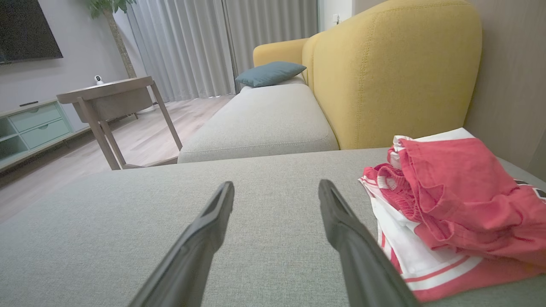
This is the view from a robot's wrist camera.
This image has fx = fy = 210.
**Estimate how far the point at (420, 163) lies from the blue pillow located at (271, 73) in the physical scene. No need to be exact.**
approximately 164 centimetres

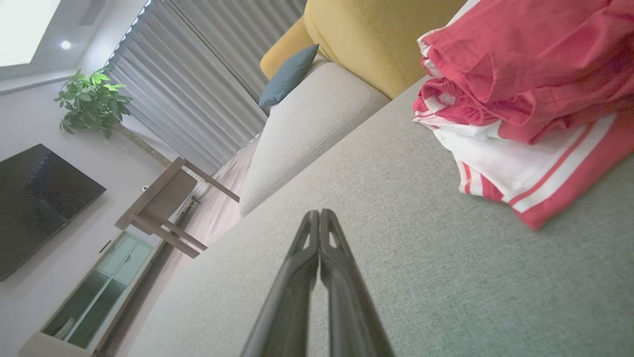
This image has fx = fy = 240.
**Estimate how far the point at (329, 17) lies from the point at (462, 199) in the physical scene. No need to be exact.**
approximately 79 centimetres

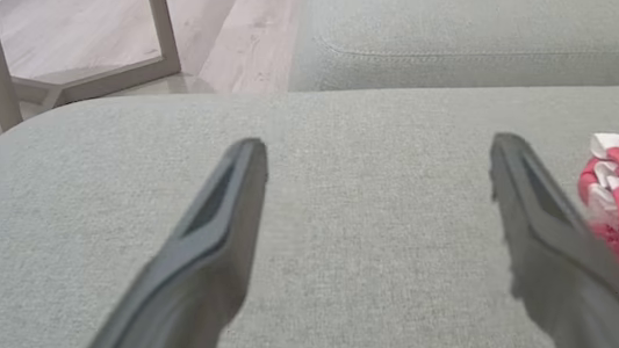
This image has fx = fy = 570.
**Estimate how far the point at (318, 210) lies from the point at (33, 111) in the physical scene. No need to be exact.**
approximately 104 centimetres

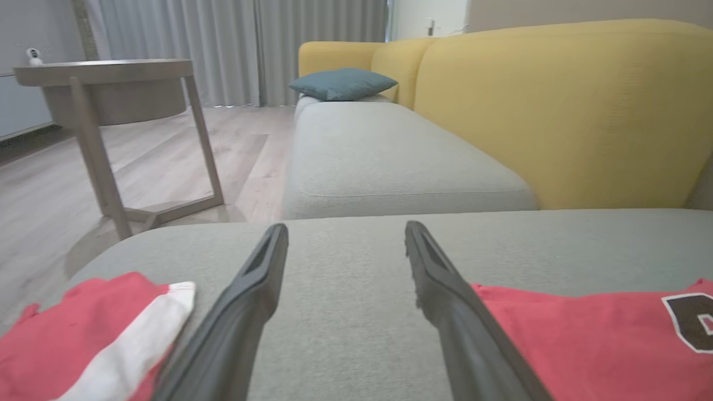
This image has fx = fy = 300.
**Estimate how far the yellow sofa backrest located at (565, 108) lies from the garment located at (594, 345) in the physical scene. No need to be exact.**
approximately 60 centimetres

